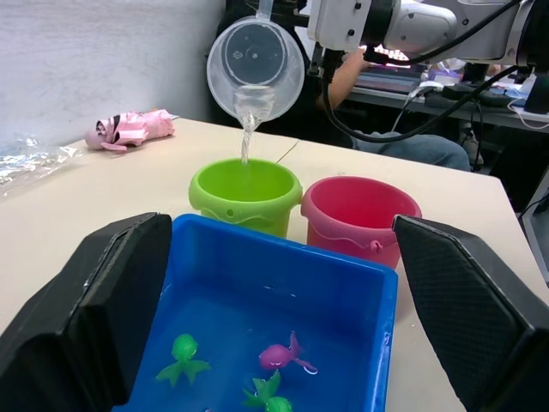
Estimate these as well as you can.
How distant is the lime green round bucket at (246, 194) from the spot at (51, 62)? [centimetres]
50.1 centimetres
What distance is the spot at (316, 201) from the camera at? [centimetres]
34.3 centimetres
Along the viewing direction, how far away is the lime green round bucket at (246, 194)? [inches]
15.9 inches
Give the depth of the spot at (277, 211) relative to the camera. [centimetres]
32.6 centimetres
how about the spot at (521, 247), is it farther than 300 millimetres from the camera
yes
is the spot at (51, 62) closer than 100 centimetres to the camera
yes
